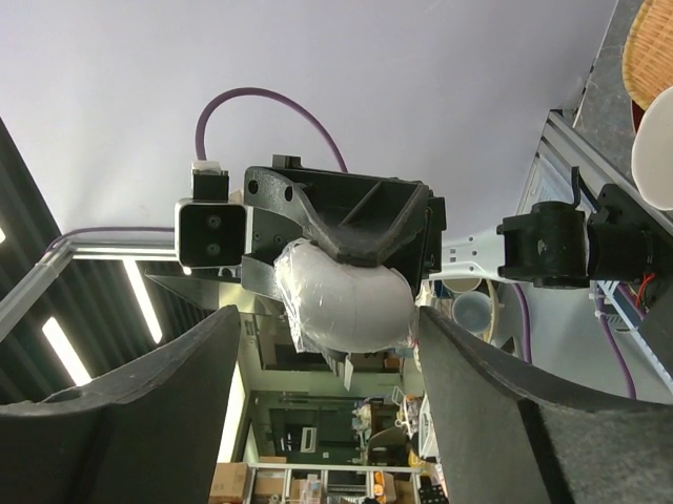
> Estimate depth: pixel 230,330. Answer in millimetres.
It's 128 mm away.
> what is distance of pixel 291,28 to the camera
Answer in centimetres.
That's 59.8 cm.
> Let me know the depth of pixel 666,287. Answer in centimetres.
It's 40.4 cm away.
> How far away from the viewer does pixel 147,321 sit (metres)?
It's roughly 3.476 m from the lens.
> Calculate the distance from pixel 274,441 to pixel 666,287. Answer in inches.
The distance is about 180.4 in.
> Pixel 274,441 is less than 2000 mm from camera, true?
No
